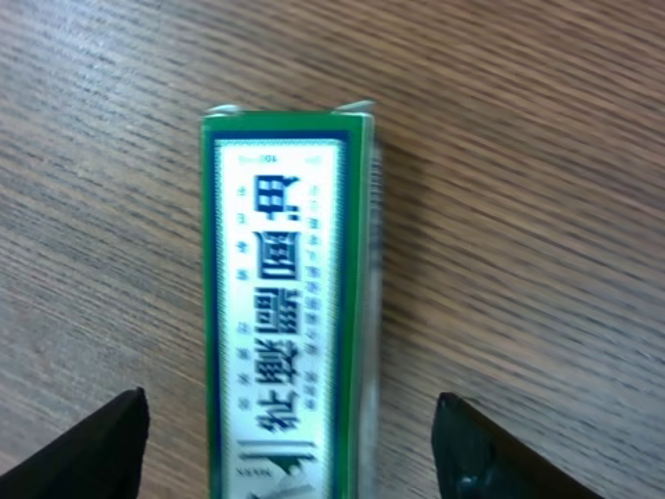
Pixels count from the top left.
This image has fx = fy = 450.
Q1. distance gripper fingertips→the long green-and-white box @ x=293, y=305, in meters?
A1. 0.025 meters

